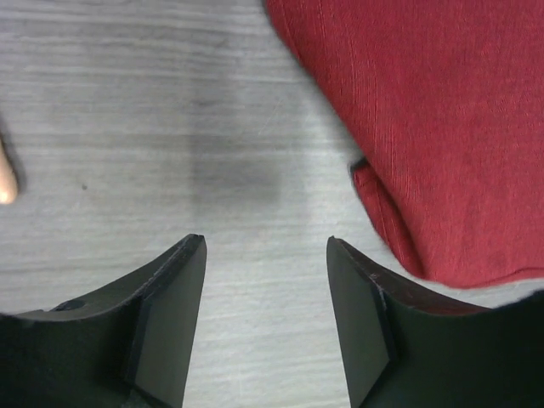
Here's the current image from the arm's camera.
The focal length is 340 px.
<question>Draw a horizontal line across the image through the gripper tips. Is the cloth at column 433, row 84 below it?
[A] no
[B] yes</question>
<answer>[A] no</answer>
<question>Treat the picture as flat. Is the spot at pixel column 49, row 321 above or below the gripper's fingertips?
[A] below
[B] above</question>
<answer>[A] below</answer>
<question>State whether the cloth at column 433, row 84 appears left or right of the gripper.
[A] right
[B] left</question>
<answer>[A] right</answer>
